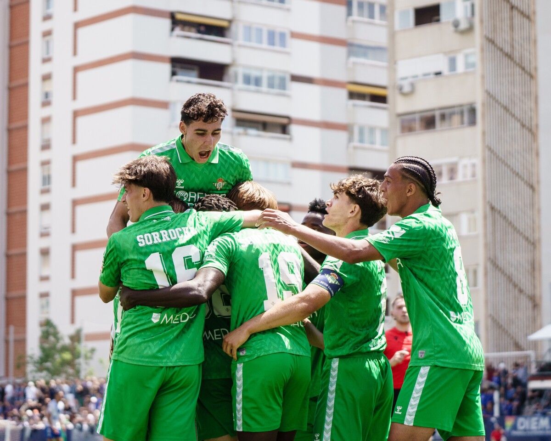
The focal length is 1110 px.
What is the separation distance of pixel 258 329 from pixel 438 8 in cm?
5316

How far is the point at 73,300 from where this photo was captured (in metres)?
64.0

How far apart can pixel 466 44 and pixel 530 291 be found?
1331 centimetres

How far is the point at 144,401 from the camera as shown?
7430 millimetres

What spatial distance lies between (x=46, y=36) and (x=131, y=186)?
6292 cm

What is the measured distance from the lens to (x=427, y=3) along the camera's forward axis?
5834 centimetres

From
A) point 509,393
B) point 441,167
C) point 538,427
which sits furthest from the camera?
point 441,167

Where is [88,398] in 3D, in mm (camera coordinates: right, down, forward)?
(-6806, 6455, 40375)

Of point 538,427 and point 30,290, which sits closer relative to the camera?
point 538,427

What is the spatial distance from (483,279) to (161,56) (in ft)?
73.6

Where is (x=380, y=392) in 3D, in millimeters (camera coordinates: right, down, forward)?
(770, 1262, 8148)

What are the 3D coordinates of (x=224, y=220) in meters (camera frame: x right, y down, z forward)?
(-0.36, 0.00, 7.89)

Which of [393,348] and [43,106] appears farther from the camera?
[43,106]

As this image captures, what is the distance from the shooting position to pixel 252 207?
835cm

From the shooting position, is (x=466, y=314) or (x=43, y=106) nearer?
(x=466, y=314)

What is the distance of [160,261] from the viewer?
747 centimetres

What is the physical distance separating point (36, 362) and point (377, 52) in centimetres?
2895

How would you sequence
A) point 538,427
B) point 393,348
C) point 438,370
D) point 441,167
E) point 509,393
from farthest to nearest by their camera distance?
point 441,167, point 509,393, point 538,427, point 393,348, point 438,370

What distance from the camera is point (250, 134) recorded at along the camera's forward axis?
6331 centimetres

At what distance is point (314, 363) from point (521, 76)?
46.9 meters

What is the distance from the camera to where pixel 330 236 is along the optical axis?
24.6 ft

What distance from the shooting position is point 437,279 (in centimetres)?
762

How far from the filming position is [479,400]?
7918mm
